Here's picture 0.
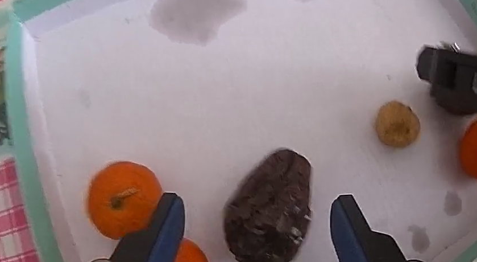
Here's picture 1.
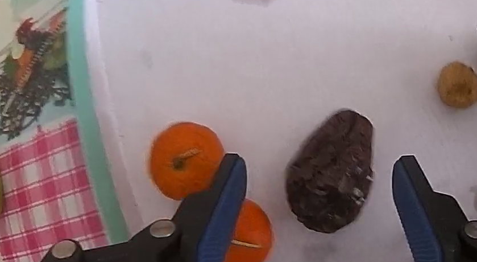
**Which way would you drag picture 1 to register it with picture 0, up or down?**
down

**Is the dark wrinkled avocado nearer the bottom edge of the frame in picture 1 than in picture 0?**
no

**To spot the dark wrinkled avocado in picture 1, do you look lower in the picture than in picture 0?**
no

